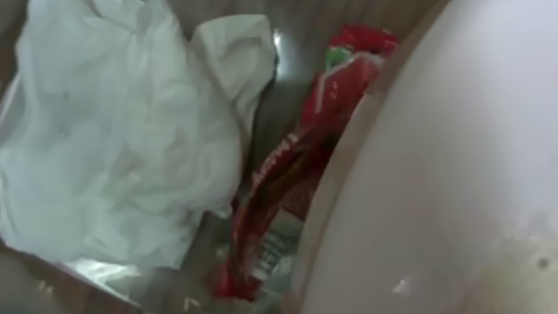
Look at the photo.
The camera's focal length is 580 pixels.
### Straight-line distance, the crumpled white paper napkin located at (119, 114) to the small red wrapper located at (296, 167) (cm)? Reply in plain English.
The small red wrapper located at (296, 167) lies at a distance from the crumpled white paper napkin located at (119, 114) of about 7.5 centimetres.

### Pick the nearer of pixel (241, 139) and pixel (128, 137). Reply in plain English.
The nearer to the camera, of pixel (241, 139) and pixel (128, 137), is pixel (128, 137).

### I'm wondering how far pixel (241, 139) is from pixel (360, 15). Answer in cm. Reply in plain English.
The estimated distance from pixel (241, 139) to pixel (360, 15) is 8.0 centimetres.

